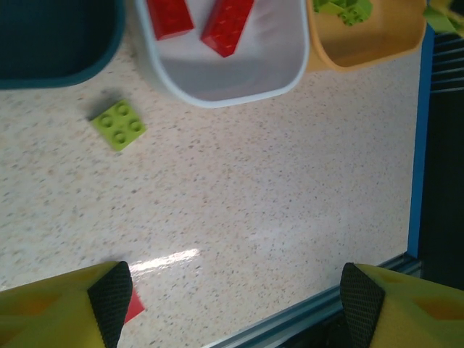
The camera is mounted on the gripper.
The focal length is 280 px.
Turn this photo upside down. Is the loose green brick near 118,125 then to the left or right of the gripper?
Right.
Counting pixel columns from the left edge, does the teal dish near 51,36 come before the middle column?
Yes.
